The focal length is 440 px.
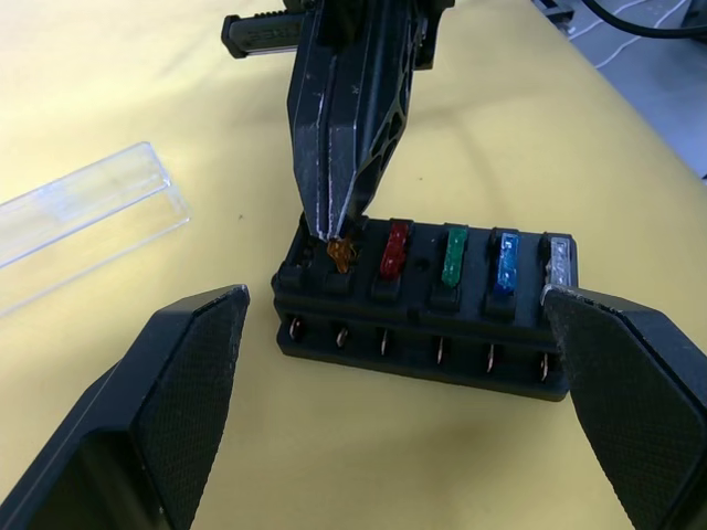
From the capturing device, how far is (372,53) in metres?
0.111

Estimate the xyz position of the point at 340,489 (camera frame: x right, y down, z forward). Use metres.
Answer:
(-0.004, 0.064, 0.123)

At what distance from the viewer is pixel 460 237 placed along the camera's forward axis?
0.431ft

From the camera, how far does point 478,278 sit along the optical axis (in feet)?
0.419

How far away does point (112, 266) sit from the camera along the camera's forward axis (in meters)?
0.180

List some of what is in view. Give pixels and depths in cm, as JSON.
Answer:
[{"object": "orange fuse", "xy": [341, 253], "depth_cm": 13.1}]

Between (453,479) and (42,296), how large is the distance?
171 mm

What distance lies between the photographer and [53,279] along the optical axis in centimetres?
18.0

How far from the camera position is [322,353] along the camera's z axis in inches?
5.60

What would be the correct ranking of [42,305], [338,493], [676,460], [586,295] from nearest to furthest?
1. [676,460]
2. [586,295]
3. [338,493]
4. [42,305]

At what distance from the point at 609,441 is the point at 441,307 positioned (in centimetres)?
5.4

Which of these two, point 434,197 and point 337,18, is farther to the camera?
point 434,197

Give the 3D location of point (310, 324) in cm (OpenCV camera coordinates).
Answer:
(-1.4, 2.0, 14.3)

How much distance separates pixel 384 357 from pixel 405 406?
0.017 m

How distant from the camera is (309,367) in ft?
0.494

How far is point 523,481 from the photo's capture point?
0.119 m

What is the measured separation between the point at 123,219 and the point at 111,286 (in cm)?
3.5

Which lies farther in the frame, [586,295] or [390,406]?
[390,406]
